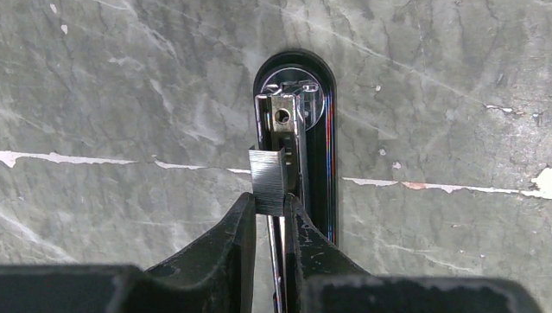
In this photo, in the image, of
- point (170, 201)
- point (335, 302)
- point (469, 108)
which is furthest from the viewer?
point (170, 201)

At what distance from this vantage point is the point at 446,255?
175mm

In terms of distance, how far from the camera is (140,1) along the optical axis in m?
0.177

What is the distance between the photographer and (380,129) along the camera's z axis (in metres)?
0.165

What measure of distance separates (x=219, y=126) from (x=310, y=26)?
6.4 cm

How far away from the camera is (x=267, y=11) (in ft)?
0.536

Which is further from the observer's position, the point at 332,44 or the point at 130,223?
the point at 130,223

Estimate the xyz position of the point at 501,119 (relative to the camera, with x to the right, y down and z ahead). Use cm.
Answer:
(9.4, -1.5, 15.2)

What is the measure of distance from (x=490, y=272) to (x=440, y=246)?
0.085 ft

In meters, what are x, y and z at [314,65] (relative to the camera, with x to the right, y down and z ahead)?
(0.016, -0.039, 0.158)

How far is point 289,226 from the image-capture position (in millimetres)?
107

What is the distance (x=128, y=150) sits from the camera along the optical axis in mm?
202

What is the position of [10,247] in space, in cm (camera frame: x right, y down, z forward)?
(-17.4, 6.0, 24.8)

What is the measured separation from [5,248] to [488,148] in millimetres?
293

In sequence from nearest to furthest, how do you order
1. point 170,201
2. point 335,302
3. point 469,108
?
point 335,302, point 469,108, point 170,201

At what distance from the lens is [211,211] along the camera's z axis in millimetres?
201

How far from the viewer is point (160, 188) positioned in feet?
0.671

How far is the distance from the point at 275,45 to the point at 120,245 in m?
0.149

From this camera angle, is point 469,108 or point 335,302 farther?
point 469,108

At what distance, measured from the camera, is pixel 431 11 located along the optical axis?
147mm

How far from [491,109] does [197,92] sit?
13.2cm

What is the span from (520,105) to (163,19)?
161mm
